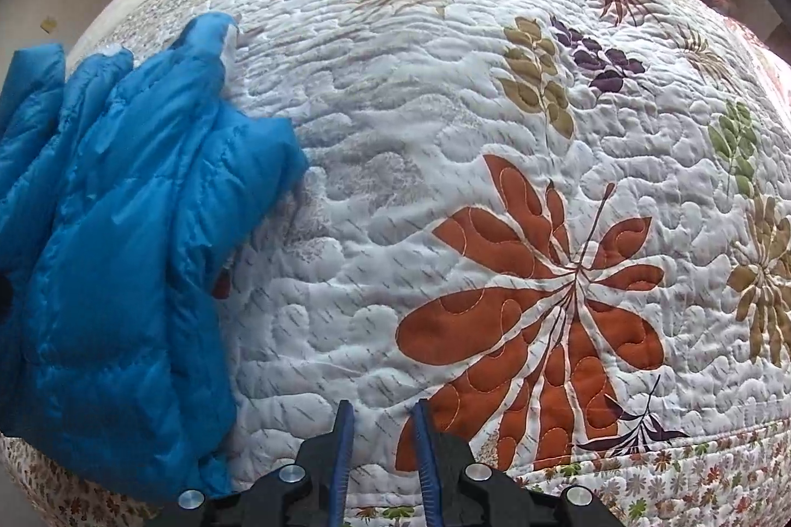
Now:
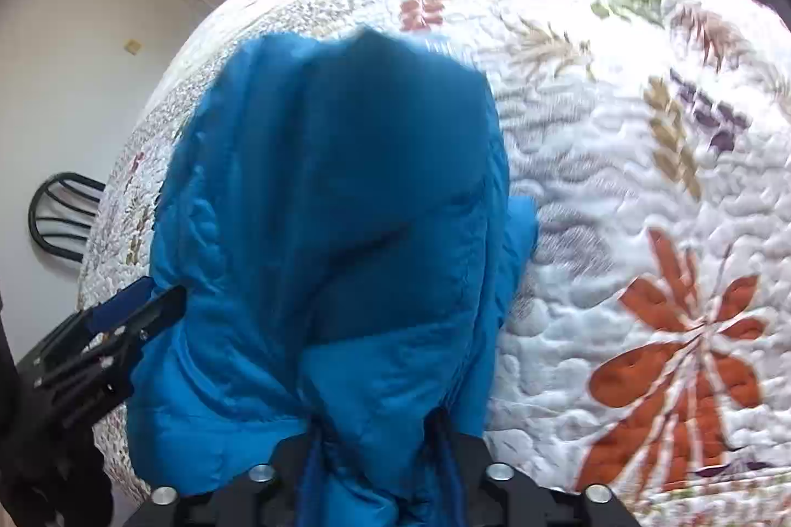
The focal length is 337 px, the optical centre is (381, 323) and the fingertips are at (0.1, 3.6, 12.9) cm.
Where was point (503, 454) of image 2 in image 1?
[300, 423]
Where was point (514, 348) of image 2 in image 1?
[301, 296]
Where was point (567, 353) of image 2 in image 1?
[366, 298]
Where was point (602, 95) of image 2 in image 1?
[447, 29]
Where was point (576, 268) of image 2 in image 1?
[377, 199]
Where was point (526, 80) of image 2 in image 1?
[363, 21]
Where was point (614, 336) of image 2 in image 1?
[428, 275]
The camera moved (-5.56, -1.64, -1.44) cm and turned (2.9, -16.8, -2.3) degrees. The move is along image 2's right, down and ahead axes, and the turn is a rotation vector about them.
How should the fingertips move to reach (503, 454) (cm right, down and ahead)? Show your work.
Same point in image 1: (300, 423)
Lens distortion: too large to triangulate
Depth by eye ~ 14.5 cm
Right of the camera ~ 5.9 cm
Down from the camera ~ 6.3 cm
From the fingertips = (right, down, depth) - fingertips = (5.9, 6.3, 14.5) - (0.1, 3.6, 12.9) = (5.8, 2.7, 1.6) cm
Between the fingers? no
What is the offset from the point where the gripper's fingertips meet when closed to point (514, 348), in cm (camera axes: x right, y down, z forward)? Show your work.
Same point in image 1: (301, 296)
Lens distortion: too large to triangulate
Depth by eye ~ 15.2 cm
Right of the camera ~ 6.4 cm
Down from the camera ~ 1.2 cm
From the fingertips = (right, down, depth) - fingertips = (6.4, 1.2, 15.2) - (0.1, 3.6, 12.9) = (6.3, -2.4, 2.3) cm
Between the fingers? no
